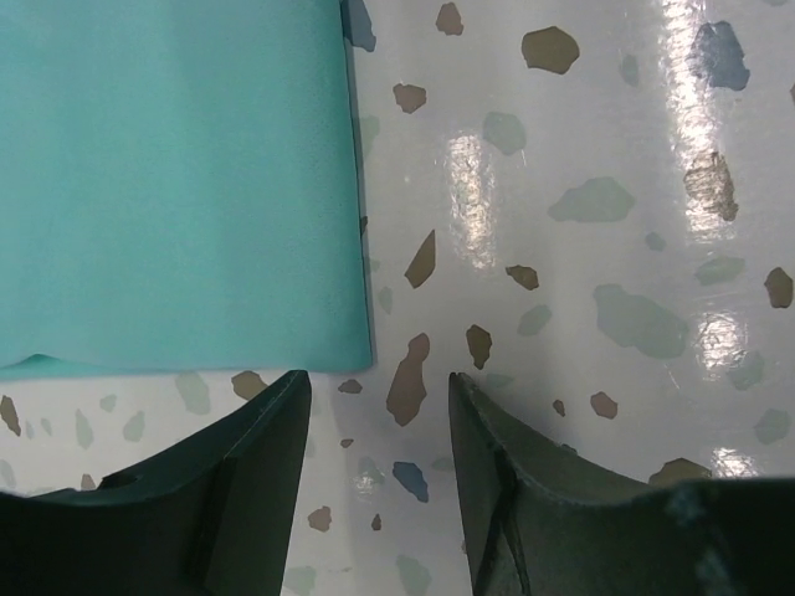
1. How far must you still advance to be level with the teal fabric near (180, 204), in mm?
The teal fabric near (180, 204) lies ahead of the gripper tips, along the gripper axis, by 58 mm.
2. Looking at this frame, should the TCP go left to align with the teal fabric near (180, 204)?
Yes.
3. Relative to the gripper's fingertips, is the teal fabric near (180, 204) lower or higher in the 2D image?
In the 2D image, the teal fabric near (180, 204) appears higher than the gripper's fingertips.
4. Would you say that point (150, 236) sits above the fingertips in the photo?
Yes.
